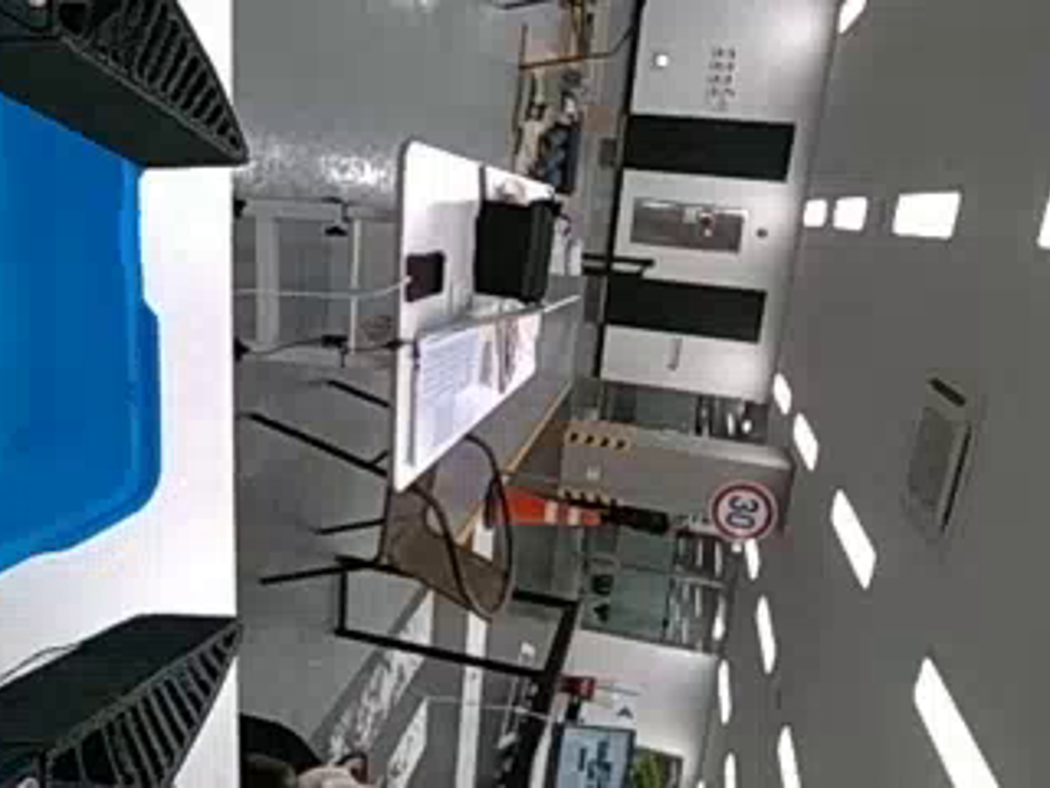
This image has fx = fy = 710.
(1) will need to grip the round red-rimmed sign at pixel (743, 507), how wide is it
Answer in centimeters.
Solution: Best guess: 43.1 cm.
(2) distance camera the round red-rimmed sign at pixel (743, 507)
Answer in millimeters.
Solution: Somewhere near 4963 mm.
